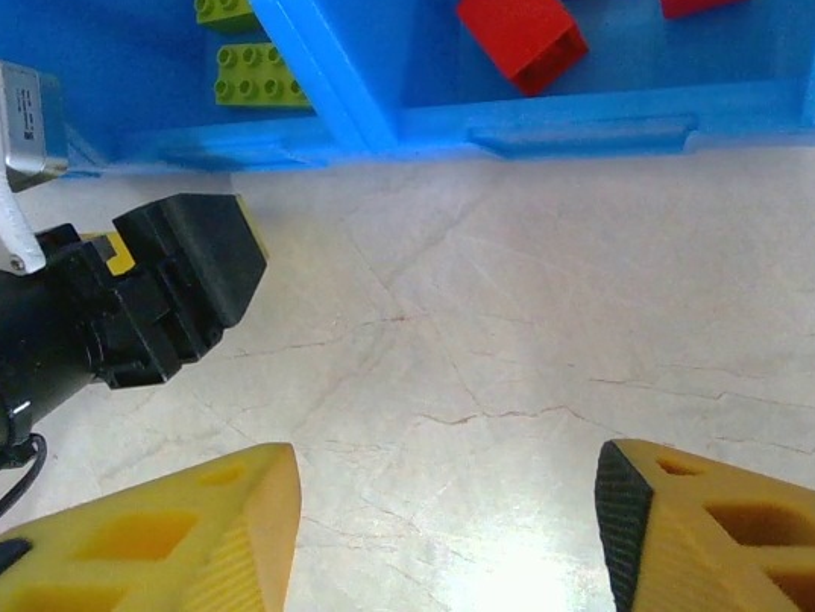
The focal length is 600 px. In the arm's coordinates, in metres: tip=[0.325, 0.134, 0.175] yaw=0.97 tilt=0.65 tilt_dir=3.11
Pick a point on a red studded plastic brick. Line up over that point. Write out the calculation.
Red studded plastic brick: pixel (518, 20)
Where the gripper would land: (600, 362)
Gap right in the image ≈ -0.020 m
Gap up in the image ≈ 0.132 m
Image right, in the arm's axes = (cos(yaw), sin(yaw)) = (cos(0.97), sin(0.97)) = (0.565, 0.825)
Image up, in the arm's axes = (-sin(yaw), cos(yaw)) = (-0.825, 0.565)
Move = gap right × image right + gap up × image up = -0.020 × (0.565, 0.825) + 0.132 × (-0.825, 0.565) = (-0.120, 0.058) m
Target = tip + move = (0.325, 0.134) + (-0.120, 0.058) = (0.205, 0.192) m
Length of the move = √((-0.120)² + 0.058²) = 0.133 m
Lined up already (within 0.02 m)? 0.133 ≥ 0.02, so no
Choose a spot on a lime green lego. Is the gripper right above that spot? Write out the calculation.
Lime green lego: pixel (255, 79)
Where the gripper would land: (600, 362)
Gap right in the image ≈ -0.163 m
Gap up in the image ≈ 0.138 m
Image right, in the arm's axes = (cos(yaw), sin(yaw)) = (cos(0.97), sin(0.97)) = (0.565, 0.825)
Image up, in the arm's axes = (-sin(yaw), cos(yaw)) = (-0.825, 0.565)
Move = gap right × image right + gap up × image up = -0.163 × (0.565, 0.825) + 0.138 × (-0.825, 0.565) = (-0.206, -0.057) m
Target = tip + move = (0.325, 0.134) + (-0.206, -0.057) = (0.119, 0.077) m
Length of the move = √((-0.206)² + (-0.057)²) = 0.214 m
Lined up (within 0.02 m)? 0.214 ≥ 0.02, so no
